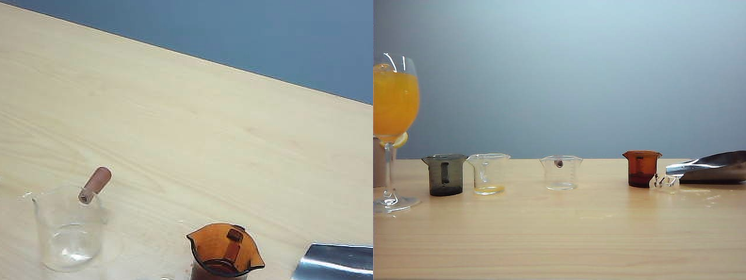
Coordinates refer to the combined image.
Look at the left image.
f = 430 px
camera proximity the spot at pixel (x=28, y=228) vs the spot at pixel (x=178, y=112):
the spot at pixel (x=28, y=228)
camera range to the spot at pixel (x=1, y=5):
38.3 in
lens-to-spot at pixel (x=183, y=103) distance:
27.5 in
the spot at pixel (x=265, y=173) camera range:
22.5 in
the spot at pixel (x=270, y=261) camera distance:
17.8 in
